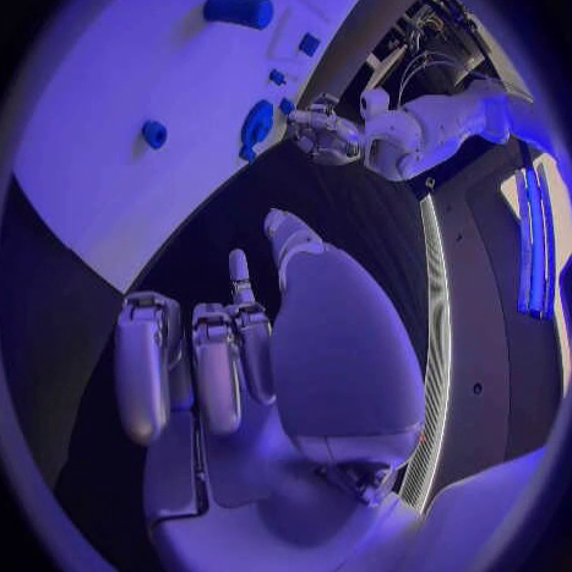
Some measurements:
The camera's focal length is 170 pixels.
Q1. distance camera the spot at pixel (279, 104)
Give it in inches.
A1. 8.5in

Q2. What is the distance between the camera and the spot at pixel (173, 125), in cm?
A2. 9.2cm

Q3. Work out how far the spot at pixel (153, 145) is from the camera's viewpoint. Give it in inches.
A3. 2.8in

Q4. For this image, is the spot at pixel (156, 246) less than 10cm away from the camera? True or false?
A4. False

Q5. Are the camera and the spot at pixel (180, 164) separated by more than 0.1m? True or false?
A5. True

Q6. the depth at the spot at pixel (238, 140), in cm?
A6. 19.7cm

